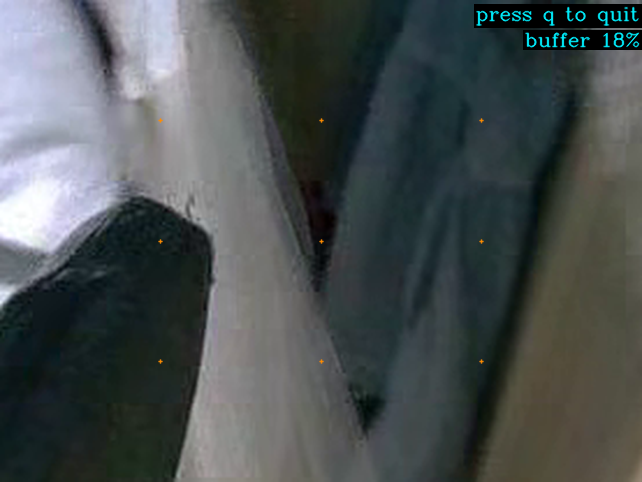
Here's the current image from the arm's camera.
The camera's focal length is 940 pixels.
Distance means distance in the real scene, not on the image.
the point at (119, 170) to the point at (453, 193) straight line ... 0.196 metres.
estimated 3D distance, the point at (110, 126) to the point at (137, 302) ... 0.244 metres.
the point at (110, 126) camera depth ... 0.313 metres.
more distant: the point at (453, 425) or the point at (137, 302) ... The point at (453, 425).
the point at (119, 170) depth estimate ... 0.323 metres.
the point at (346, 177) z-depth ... 0.511 metres.
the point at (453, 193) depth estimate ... 0.468 metres.
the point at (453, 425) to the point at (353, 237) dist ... 0.118 metres.
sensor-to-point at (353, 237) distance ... 0.516 metres.
